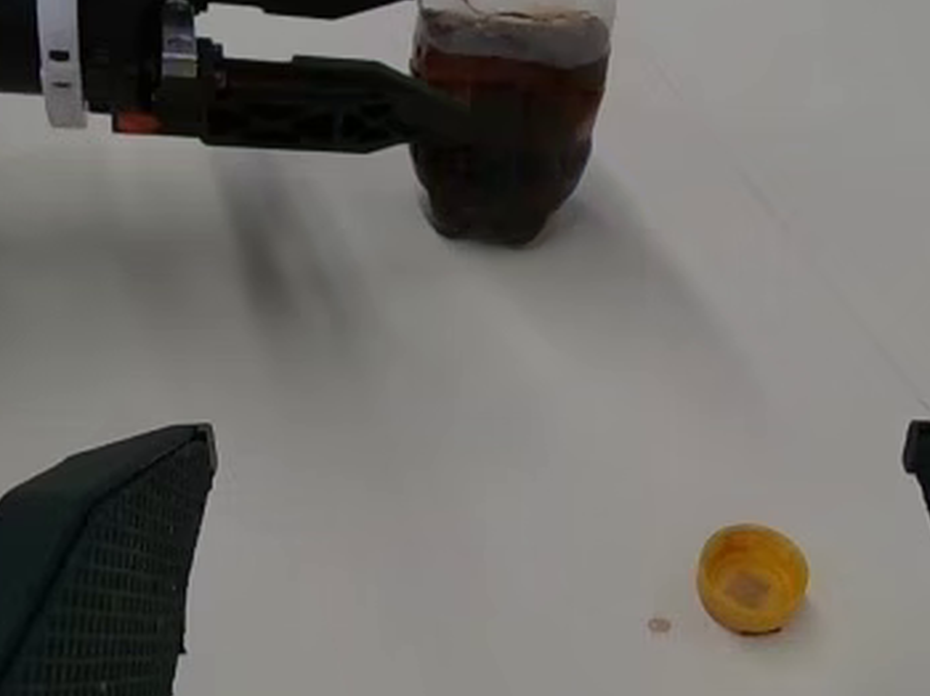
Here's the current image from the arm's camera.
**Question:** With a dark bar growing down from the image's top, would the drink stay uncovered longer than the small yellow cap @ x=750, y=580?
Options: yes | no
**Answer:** no

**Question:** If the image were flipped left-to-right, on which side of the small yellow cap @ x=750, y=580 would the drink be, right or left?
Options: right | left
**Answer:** right

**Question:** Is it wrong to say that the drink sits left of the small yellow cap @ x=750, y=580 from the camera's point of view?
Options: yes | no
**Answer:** no

